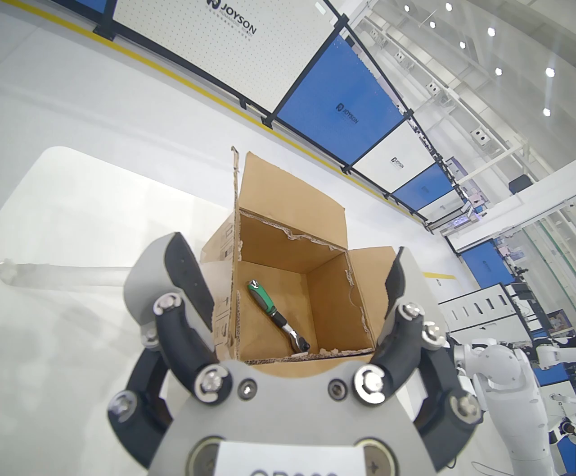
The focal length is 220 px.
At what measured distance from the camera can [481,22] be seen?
13.834 ft

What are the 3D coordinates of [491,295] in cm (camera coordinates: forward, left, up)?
(231.0, -224.1, -64.0)

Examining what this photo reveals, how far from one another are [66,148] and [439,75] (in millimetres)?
7595

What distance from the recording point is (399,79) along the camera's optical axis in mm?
4797

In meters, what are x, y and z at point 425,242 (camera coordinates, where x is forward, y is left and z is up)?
(4.474, -2.783, -0.087)

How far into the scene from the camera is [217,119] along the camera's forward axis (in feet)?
6.012

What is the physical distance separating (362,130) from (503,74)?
5.980m

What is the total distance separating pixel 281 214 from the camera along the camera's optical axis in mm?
421

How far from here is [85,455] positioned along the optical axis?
0.716ft

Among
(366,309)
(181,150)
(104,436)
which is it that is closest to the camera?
(104,436)

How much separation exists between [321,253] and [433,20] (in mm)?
7607

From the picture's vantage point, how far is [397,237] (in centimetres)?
341.3

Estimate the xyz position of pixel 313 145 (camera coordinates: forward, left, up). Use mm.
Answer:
(2962, -284, 1284)

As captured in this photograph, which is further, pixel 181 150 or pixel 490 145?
pixel 490 145

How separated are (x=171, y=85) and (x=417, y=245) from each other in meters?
4.217

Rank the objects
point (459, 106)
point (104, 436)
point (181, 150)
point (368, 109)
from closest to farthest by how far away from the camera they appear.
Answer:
point (104, 436), point (181, 150), point (368, 109), point (459, 106)

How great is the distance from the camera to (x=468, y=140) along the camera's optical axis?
17.767ft

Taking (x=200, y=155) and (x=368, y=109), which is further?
(x=368, y=109)

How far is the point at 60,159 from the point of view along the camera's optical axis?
0.353 meters

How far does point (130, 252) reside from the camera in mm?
364

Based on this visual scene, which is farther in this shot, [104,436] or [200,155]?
[200,155]

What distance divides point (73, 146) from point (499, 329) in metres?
3.774

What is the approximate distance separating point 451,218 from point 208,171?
5.608m
